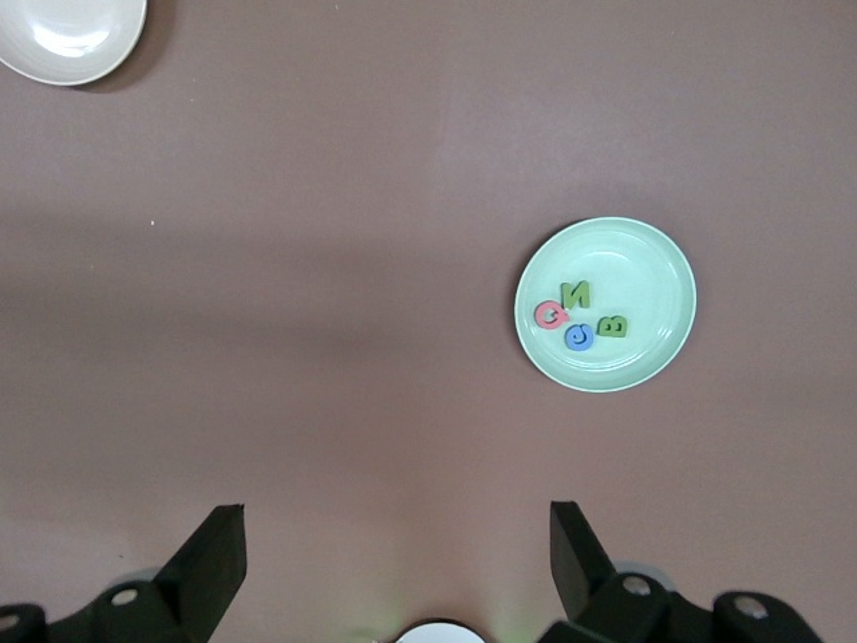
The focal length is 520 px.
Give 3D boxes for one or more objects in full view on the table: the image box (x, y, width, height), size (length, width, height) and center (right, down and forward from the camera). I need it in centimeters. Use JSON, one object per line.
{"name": "mint green plate", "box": [514, 217, 182, 175], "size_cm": [19.5, 19.1, 1.7], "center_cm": [19.8, -1.7, 58.2]}

